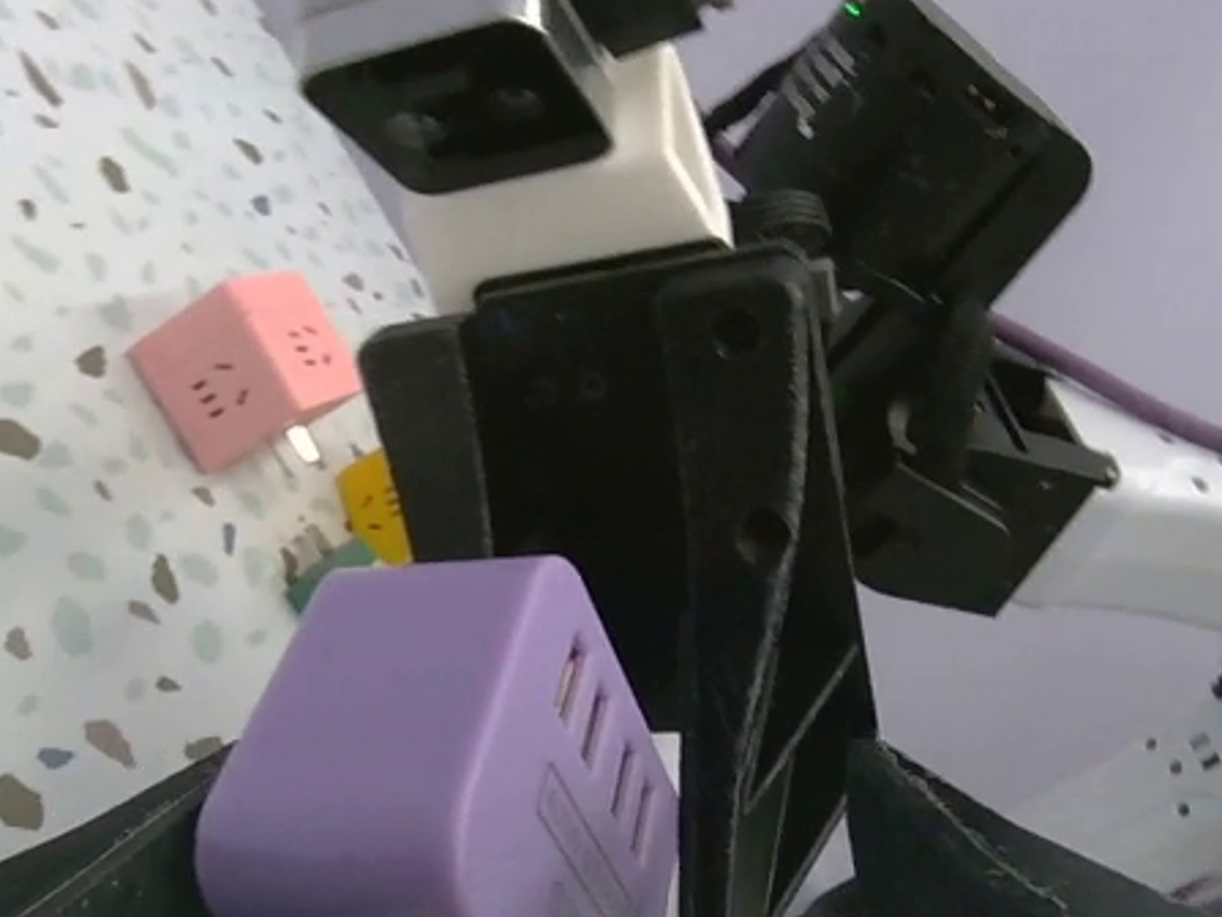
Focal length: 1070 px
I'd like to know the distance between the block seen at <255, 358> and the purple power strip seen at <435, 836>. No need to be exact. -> Close to 14 inches.
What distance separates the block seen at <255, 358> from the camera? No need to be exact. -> The depth is 16 inches.
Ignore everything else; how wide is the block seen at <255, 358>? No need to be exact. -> About 3 inches, judging by the image.
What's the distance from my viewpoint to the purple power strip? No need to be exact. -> Approximately 4 inches.
